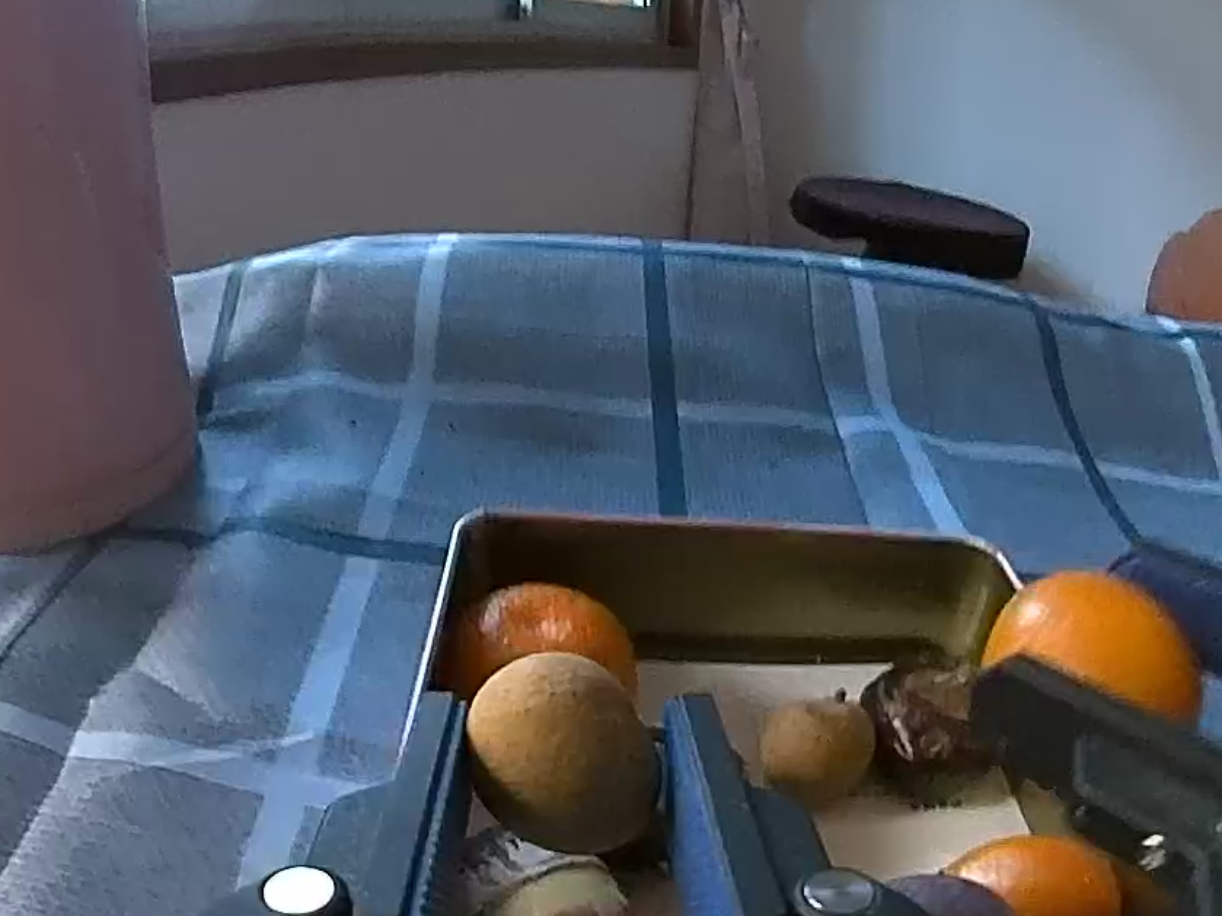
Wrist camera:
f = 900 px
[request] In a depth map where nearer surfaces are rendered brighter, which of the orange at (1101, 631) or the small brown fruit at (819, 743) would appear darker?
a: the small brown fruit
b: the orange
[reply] a
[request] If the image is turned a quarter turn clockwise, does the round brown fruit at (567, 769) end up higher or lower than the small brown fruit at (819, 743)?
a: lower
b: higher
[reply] b
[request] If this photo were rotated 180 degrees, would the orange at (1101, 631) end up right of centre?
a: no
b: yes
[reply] a
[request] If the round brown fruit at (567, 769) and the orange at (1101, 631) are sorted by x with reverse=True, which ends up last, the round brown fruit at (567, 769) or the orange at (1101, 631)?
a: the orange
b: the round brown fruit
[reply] b
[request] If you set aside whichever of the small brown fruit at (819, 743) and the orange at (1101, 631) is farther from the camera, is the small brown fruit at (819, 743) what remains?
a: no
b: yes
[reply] a
